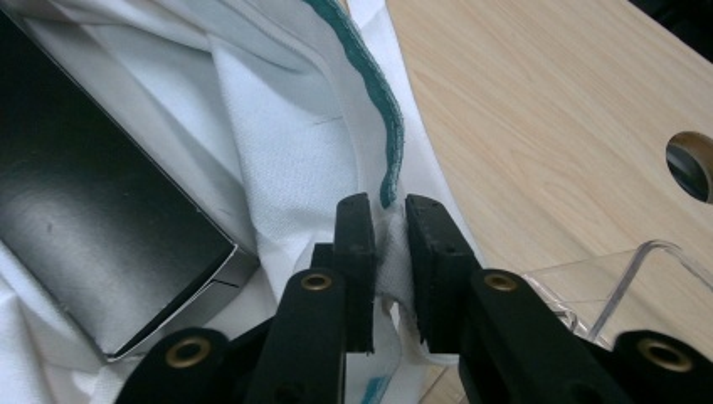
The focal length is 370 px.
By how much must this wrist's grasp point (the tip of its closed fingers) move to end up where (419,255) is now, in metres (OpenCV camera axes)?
(0.006, 0.006, -0.027)

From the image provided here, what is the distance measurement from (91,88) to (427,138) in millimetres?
175

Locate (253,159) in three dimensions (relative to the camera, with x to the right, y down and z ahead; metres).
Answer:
(-0.041, -0.017, 0.145)

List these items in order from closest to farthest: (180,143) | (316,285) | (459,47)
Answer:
(316,285)
(180,143)
(459,47)

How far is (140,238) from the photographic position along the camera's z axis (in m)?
0.114

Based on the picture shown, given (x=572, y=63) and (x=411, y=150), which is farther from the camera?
(x=572, y=63)

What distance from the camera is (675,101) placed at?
9.50 inches

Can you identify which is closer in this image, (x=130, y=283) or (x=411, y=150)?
(x=130, y=283)

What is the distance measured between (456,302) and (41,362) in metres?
0.148

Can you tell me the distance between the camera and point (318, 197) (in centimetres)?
12.8

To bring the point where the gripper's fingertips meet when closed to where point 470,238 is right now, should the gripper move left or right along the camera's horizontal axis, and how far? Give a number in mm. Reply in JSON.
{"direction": "right", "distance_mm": 50}

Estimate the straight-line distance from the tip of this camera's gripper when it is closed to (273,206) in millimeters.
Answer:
46

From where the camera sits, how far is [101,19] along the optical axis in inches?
7.50

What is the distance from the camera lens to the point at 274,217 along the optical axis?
0.423ft

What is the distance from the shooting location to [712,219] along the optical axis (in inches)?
8.52

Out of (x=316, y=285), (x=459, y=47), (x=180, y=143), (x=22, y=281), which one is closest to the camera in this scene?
(x=316, y=285)

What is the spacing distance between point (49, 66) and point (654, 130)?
0.316 metres

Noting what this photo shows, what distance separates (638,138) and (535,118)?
69 mm

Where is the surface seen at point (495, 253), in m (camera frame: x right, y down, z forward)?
(0.073, 0.027, 0.190)

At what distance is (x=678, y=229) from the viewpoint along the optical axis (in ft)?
0.693

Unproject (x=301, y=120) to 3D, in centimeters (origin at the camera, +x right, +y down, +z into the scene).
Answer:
(-2.1, -3.2, 14.4)

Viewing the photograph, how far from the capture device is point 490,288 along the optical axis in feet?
0.226

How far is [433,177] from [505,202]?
0.149 feet

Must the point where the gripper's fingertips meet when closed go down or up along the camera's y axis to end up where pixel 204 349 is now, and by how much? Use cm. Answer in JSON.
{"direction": "down", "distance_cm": 1.7}

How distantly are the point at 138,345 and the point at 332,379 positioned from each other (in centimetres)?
8.7

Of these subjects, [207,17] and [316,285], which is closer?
[316,285]

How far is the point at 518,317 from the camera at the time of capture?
61 mm
